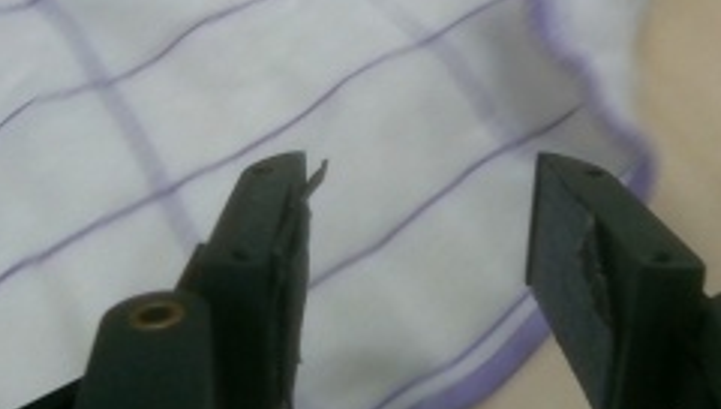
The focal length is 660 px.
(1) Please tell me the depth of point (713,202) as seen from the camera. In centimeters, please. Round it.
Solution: 18 cm.
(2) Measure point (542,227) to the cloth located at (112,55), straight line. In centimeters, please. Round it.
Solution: Estimated: 15 cm.
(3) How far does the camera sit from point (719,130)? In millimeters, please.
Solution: 190 mm, roughly.
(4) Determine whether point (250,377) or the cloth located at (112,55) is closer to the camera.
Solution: Point (250,377) is closer.
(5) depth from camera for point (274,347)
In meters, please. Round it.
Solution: About 0.07 m.
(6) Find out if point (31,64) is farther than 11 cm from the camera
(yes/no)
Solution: yes
